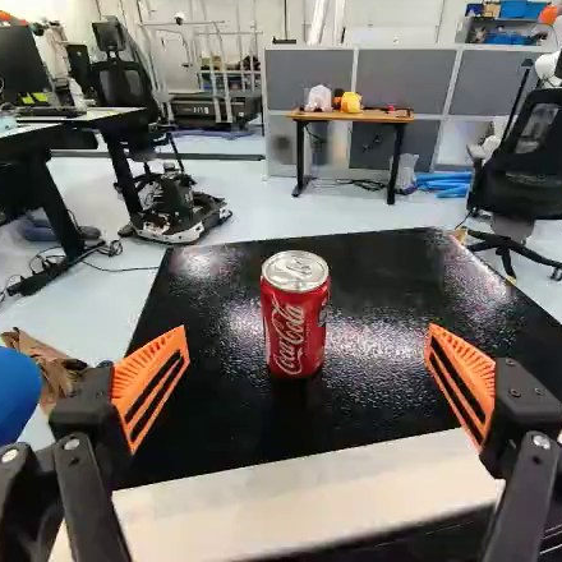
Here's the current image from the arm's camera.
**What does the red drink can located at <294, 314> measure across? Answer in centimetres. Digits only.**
5.2

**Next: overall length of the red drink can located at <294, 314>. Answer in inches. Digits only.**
4.6

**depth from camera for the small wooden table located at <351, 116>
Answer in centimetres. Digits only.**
230.9

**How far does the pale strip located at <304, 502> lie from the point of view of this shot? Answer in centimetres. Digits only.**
20.1

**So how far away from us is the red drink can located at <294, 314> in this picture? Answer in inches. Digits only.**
9.3

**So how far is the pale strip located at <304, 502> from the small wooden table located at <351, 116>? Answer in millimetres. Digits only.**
2500

